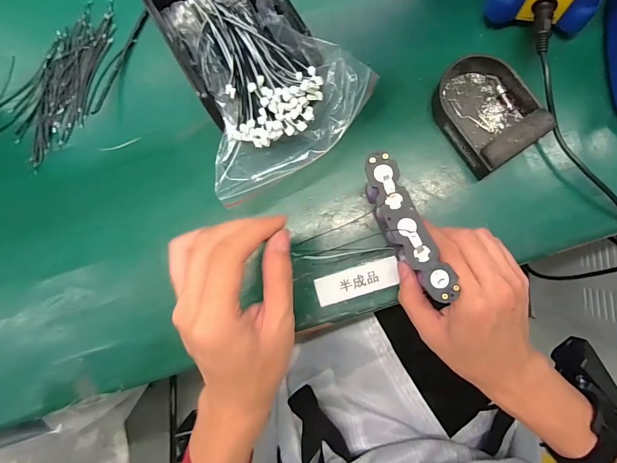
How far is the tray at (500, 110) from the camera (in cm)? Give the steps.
Edge pixels: (454, 63), (520, 153)
Real size ~ 10.2 cm
Size in pixels = sqrt((520 - 454)**2 + (153 - 63)**2) = 112 px
Focal length ~ 360 px
Distance from the camera = focal length * real size / size in pixels = 360 * 10.2 / 112 = 32.8 cm
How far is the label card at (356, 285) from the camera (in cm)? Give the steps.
Edge pixels: (316, 295), (397, 269)
Real size ~ 7.9 cm
Size in pixels = sqrt((397 - 316)**2 + (295 - 269)**2) = 85 px
Distance from the camera = focal length * real size / size in pixels = 360 * 7.9 / 85 = 33.5 cm
